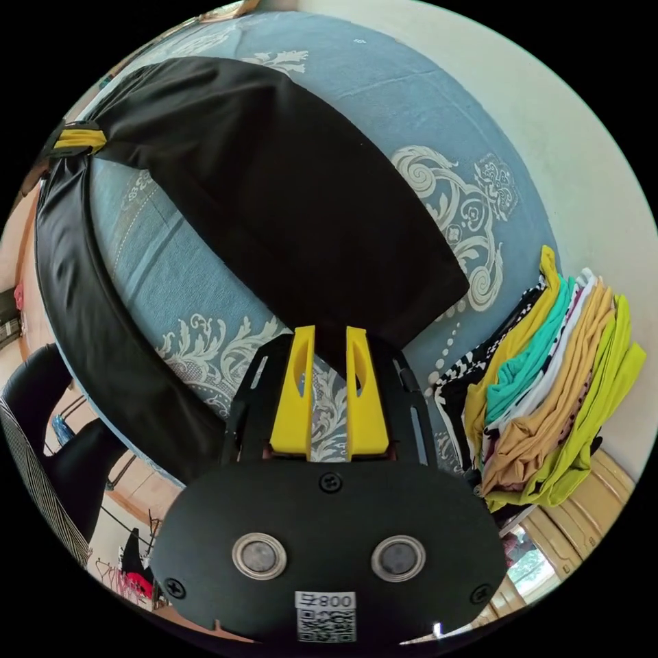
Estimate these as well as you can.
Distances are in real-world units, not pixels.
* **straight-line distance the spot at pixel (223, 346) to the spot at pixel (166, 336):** 8cm
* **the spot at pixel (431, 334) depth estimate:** 22cm
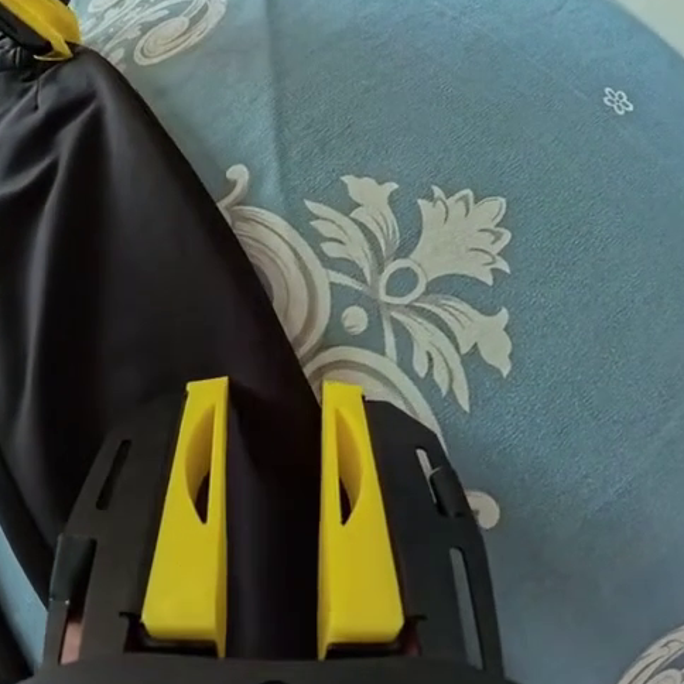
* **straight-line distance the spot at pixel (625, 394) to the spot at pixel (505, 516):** 9cm
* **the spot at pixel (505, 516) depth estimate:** 17cm
